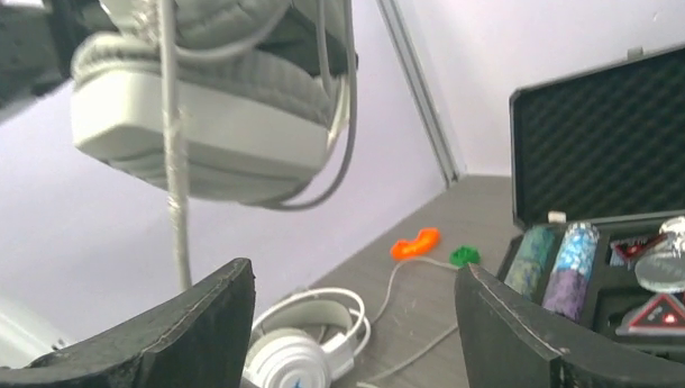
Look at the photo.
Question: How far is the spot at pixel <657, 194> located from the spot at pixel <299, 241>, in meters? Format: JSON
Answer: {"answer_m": 0.611}

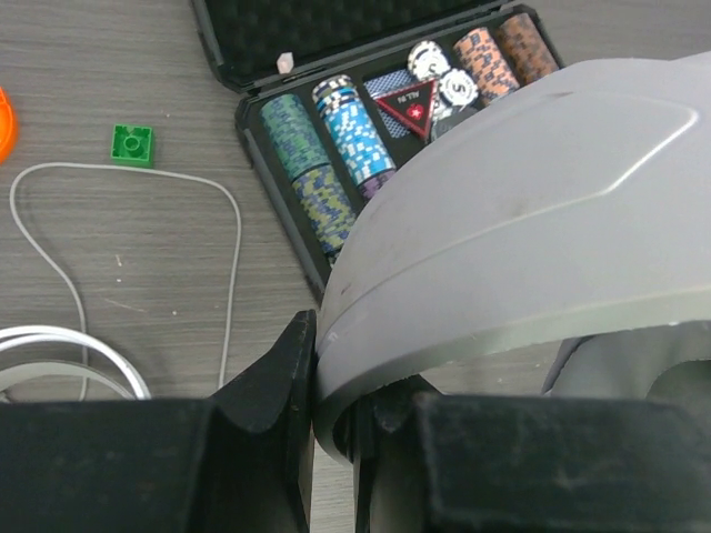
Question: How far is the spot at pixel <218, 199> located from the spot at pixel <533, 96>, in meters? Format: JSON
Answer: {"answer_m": 0.398}

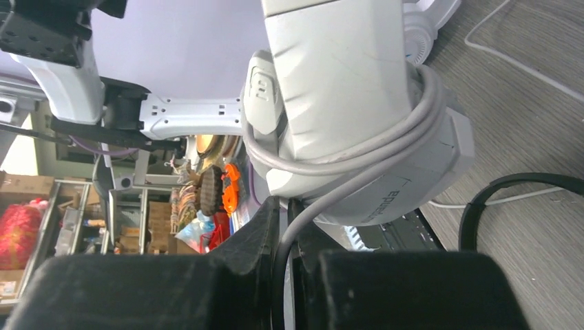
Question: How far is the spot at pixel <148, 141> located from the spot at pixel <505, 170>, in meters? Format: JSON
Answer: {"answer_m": 0.478}

